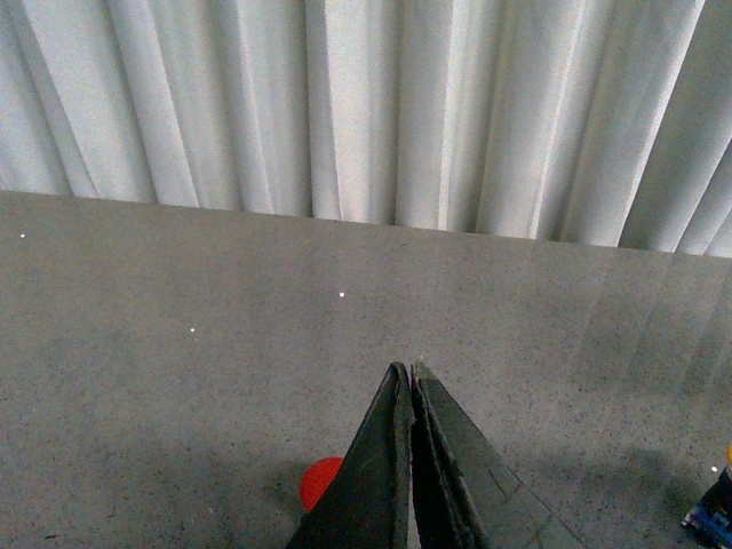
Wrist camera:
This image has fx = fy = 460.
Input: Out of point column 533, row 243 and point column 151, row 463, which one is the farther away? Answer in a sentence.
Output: Comparing how far point column 533, row 243 and point column 151, row 463 are from the camera, the farther is point column 533, row 243.
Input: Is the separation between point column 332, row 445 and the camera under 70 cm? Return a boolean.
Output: true
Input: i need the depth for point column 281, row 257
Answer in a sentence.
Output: Seen from the camera, point column 281, row 257 lies at a depth of 64.6 cm.
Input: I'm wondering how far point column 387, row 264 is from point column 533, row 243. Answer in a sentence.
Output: In the real scene, point column 533, row 243 and point column 387, row 264 are separated by 24.2 cm, point to point.
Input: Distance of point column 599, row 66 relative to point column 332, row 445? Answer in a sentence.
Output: Measured point to point, point column 332, row 445 and point column 599, row 66 are 55.8 cm apart.
